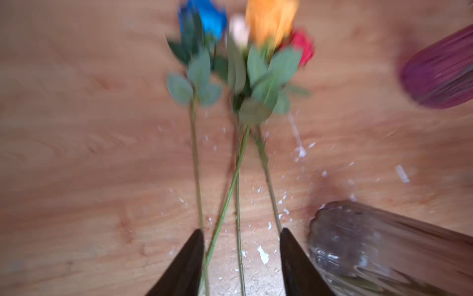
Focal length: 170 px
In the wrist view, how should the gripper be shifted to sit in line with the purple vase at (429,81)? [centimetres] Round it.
31cm right and 5cm up to line up with the purple vase at (429,81).
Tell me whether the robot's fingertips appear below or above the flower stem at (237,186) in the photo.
In the photo, the robot's fingertips are below the flower stem at (237,186).
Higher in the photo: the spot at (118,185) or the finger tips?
In the photo, the spot at (118,185) appears higher than the finger tips.
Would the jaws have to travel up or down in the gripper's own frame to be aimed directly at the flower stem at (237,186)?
In the gripper's frame, the vertical direction toward the flower stem at (237,186) is down.
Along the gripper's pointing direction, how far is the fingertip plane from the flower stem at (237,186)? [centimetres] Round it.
It's 11cm.
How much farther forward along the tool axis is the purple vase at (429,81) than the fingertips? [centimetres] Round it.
Approximately 22cm.
